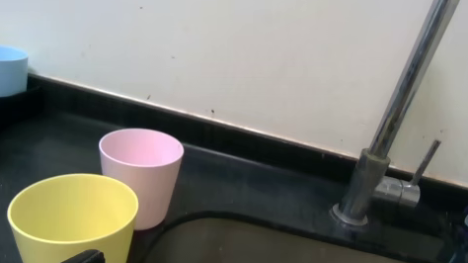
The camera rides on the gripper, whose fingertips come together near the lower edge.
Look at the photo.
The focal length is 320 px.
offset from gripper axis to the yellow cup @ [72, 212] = left: 16.0 cm; down: 8.7 cm
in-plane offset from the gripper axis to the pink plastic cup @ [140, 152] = left: 13.5 cm; down: 8.1 cm
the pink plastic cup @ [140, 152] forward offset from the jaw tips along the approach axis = 23.3 cm
